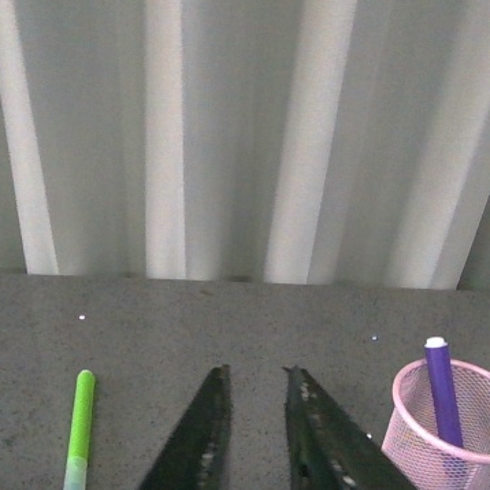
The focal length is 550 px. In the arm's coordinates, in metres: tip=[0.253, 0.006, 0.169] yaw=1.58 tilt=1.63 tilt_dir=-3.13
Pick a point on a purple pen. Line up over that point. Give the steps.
Purple pen: at (435, 348)
Spot straight below the gripper: below the image
Gap right in the image ≈ 0.157 m
Gap up in the image ≈ 0.231 m
Image right, in the arm's axes = (cos(yaw), sin(yaw)) = (cos(1.58), sin(1.58)) = (-0.009, 1.000)
Image up, in the arm's axes = (-sin(yaw), cos(yaw)) = (-1.000, -0.009)
Move = gap right · image right + gap up · image up = 0.157 · (-0.009, 1.000) + 0.231 · (-1.000, -0.009) = (-0.232, 0.155) m
Goal = tip + move = (0.253, 0.006) + (-0.232, 0.155) = (0.021, 0.161) m
Distance to move = √((-0.232)² + 0.155²) = 0.279 m
Lined up before the move (within 0.02 m)? 0.279 ≥ 0.02, so no
